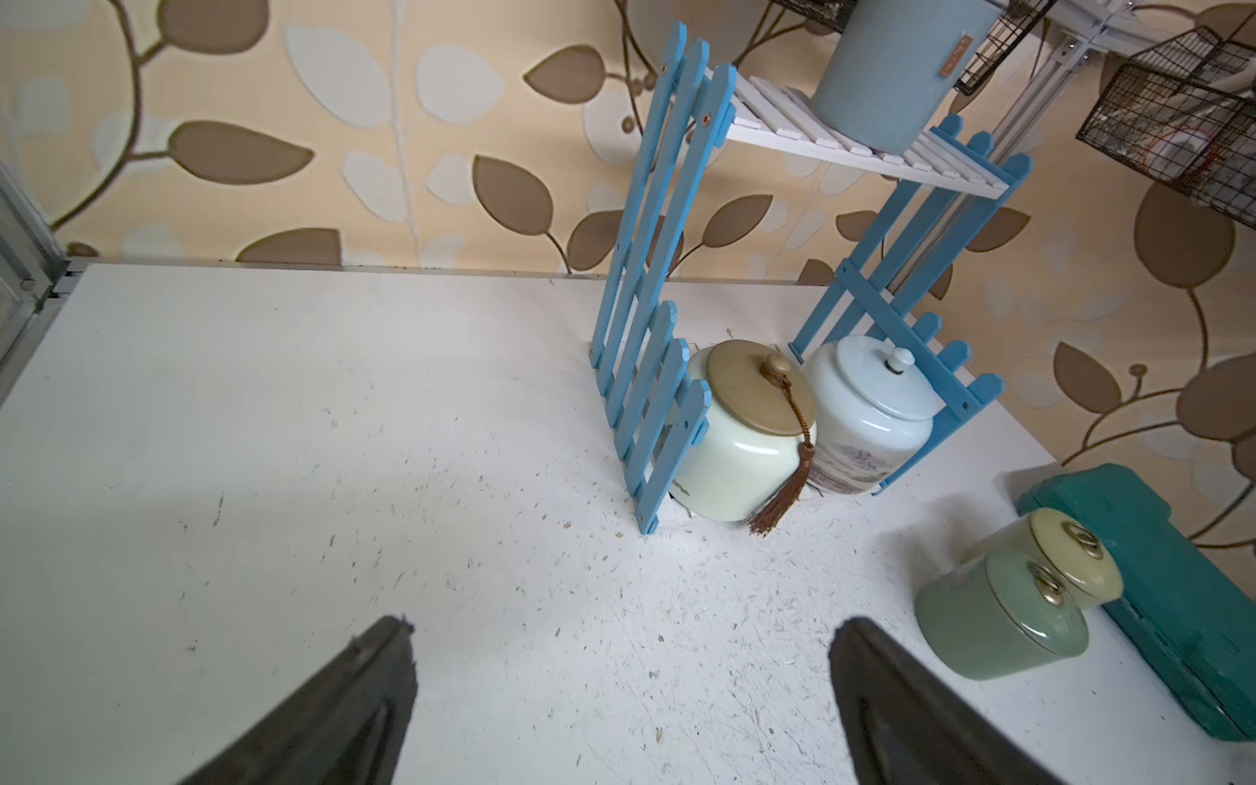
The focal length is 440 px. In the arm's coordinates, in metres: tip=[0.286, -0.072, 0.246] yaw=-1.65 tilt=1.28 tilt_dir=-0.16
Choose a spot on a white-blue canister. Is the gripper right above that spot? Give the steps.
White-blue canister: at (909, 44)
Where the gripper would land: (519, 782)
Error right in the image ≈ 0.148 m
Error up in the image ≈ 0.289 m
Image right, in the arm's axes = (cos(yaw), sin(yaw)) = (cos(-1.65), sin(-1.65)) = (-0.079, -0.997)
Image up, in the arm's axes = (-sin(yaw), cos(yaw)) = (0.997, -0.079)
Move = error right × image right + error up × image up = 0.148 × (-0.079, -0.997) + 0.289 × (0.997, -0.079) = (0.276, -0.170) m
New position = tip + move = (0.286, -0.072) + (0.276, -0.170) = (0.562, -0.242) m
Distance to move = √(0.276² + (-0.170)²) = 0.324 m
Lined up (within 0.02 m)? 0.324 ≥ 0.02, so no
